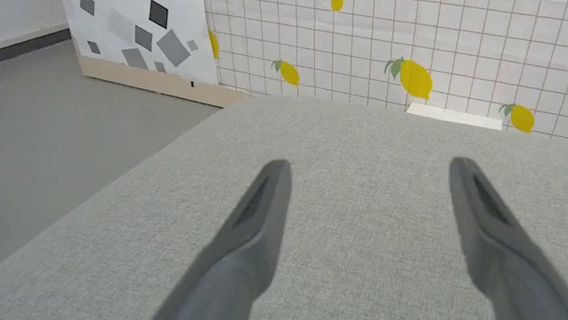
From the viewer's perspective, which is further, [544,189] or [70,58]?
[70,58]

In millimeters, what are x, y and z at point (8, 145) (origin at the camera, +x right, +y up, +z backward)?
(-746, 41, -1233)

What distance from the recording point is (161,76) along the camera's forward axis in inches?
53.58

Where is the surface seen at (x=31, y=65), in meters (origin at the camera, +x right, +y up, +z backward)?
(-0.956, 0.366, -1.704)

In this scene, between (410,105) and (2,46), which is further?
(2,46)

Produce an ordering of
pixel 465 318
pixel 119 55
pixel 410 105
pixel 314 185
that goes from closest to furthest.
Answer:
pixel 465 318 < pixel 314 185 < pixel 410 105 < pixel 119 55

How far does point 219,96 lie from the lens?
1282 mm

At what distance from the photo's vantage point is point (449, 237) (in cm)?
28.5

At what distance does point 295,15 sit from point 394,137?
694mm

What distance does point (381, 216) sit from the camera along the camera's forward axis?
0.310 metres

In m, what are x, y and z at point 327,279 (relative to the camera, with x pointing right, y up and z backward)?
(0.028, -0.077, -0.267)

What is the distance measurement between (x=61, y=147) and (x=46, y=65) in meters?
0.668

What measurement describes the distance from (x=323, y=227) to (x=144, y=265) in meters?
0.123

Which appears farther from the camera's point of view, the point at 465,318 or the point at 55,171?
the point at 55,171

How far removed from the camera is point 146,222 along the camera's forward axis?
12.94 inches

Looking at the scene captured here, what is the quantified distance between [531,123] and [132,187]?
853 millimetres

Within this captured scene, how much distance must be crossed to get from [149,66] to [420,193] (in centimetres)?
120.9

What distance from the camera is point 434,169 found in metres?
0.360

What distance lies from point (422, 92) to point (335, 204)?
28.67 inches

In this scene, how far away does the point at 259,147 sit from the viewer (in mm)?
417

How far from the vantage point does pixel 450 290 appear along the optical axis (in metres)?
0.248

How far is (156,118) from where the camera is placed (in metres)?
1.298

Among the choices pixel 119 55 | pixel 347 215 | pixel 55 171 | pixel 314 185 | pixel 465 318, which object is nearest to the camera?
pixel 465 318
